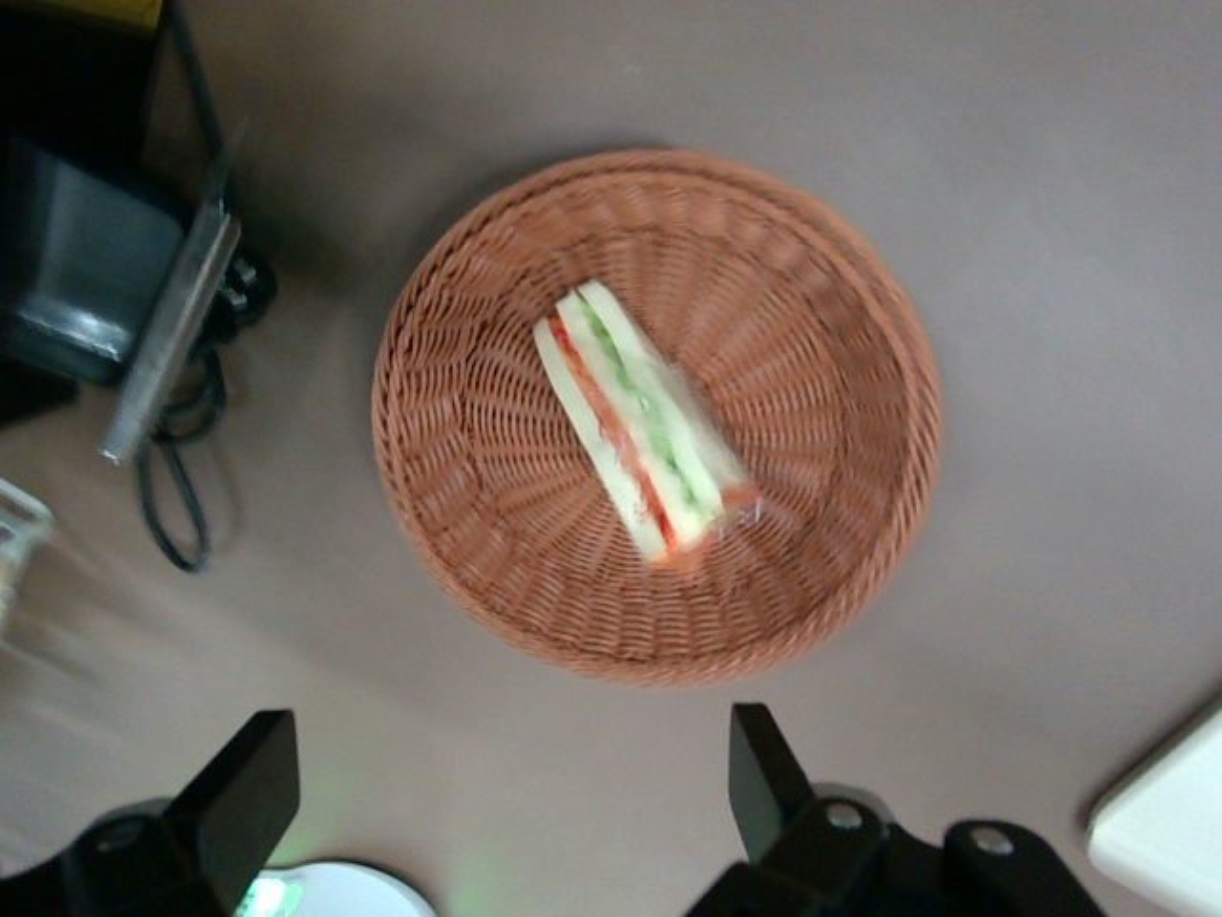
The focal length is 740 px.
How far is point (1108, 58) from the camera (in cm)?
34.1
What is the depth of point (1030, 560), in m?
0.438
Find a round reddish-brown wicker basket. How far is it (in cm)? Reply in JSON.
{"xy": [839, 554], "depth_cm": 41.4}
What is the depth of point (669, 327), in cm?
39.8
